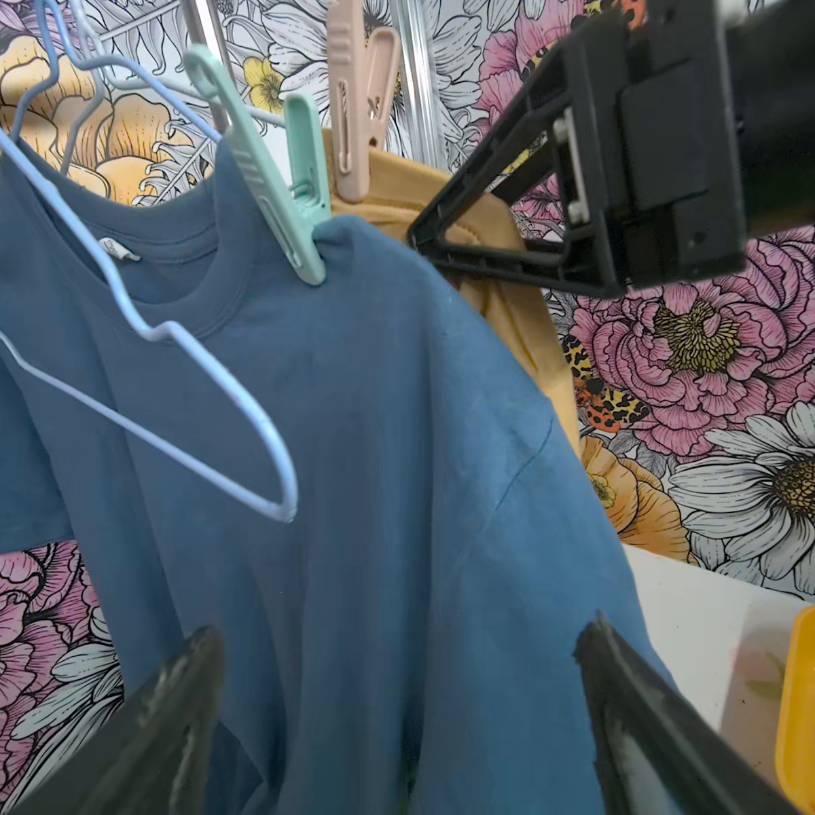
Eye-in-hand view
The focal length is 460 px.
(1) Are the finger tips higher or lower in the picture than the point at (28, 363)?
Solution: Lower
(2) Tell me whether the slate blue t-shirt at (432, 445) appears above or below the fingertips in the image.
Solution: Above
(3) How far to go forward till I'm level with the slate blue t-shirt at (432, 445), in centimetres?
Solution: Approximately 6.2 centimetres
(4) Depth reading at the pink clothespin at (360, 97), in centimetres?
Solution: Approximately 16.6 centimetres
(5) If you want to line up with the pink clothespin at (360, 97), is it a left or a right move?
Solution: Left
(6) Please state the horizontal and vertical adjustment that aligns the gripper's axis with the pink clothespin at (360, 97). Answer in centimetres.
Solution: Left: 1.7 centimetres and up: 10.3 centimetres
